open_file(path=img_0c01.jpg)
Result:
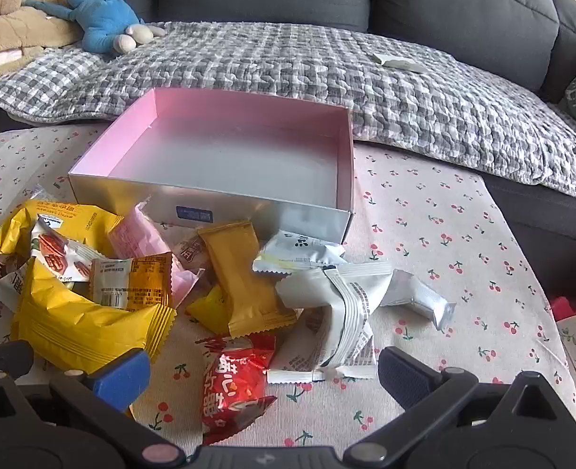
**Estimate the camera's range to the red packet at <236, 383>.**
Approximately 17.1 centimeters.

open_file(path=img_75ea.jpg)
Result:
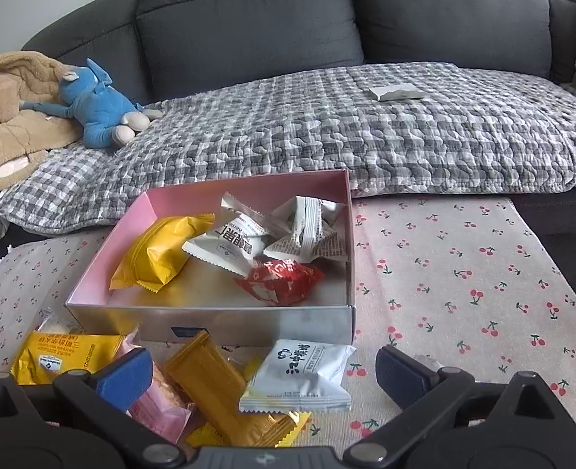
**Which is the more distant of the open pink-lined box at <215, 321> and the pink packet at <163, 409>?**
The open pink-lined box is further away.

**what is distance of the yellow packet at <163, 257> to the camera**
About 31.6 centimeters.

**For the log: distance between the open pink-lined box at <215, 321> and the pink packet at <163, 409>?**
Roughly 7.8 centimeters in a straight line.

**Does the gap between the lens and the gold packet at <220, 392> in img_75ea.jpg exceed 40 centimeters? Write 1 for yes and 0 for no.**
0

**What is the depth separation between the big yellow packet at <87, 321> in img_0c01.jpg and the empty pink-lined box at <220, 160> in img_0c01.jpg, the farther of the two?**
The empty pink-lined box at <220, 160> in img_0c01.jpg sits 21.0 centimeters further back.

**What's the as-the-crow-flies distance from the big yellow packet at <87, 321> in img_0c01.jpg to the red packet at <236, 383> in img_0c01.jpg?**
Roughly 8.7 centimeters.

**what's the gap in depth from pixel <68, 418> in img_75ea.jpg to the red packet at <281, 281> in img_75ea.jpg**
Roughly 19.3 centimeters.

